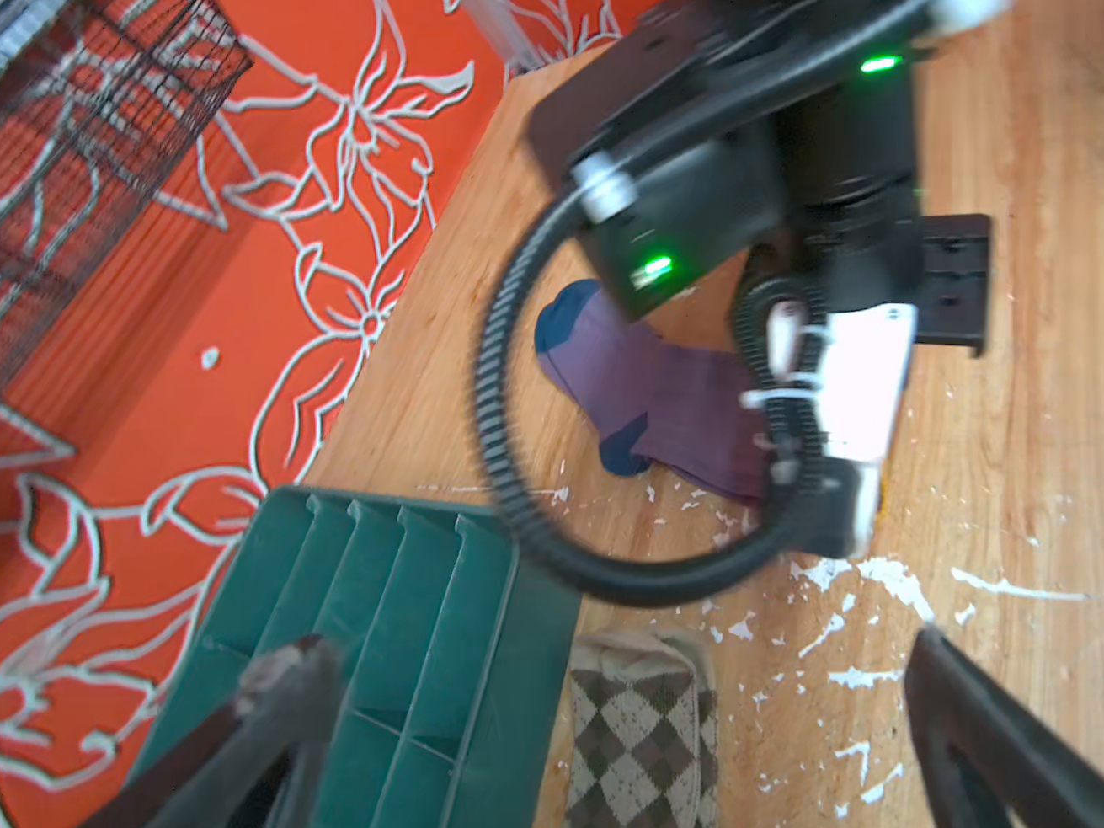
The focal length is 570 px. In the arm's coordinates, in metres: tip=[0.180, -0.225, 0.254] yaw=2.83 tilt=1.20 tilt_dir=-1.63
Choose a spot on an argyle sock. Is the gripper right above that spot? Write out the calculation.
Argyle sock: at (642, 754)
Where the gripper would land: (895, 749)
Offset right in the image ≈ -0.125 m
Offset up in the image ≈ 0.004 m
Image right, in the arm's axes = (cos(yaw), sin(yaw)) = (cos(2.83), sin(2.83)) = (-0.952, 0.307)
Image up, in the arm's axes = (-sin(yaw), cos(yaw)) = (-0.307, -0.952)
Move = offset right · image right + offset up · image up = -0.125 · (-0.952, 0.307) + 0.004 · (-0.307, -0.952) = (0.118, -0.042) m
New position = tip + move = (0.180, -0.225) + (0.118, -0.042) = (0.298, -0.267) m
Length of the move = √(0.118² + (-0.042)²) = 0.125 m
Lined up (within 0.02 m)? 0.125 ≥ 0.02, so no
